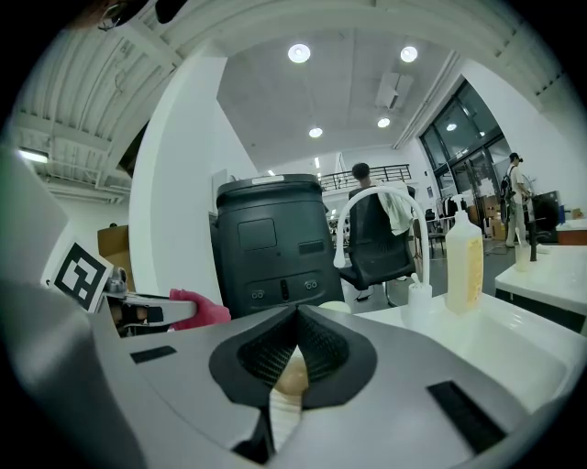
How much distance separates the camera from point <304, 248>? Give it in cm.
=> 59.5 centimetres.
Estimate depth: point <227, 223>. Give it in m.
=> 0.583 metres.
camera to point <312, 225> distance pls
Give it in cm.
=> 61.6 centimetres.
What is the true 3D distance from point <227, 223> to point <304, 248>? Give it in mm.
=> 361 millimetres.
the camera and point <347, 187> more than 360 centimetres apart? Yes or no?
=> Yes.
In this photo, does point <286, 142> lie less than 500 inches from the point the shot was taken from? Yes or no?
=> Yes.
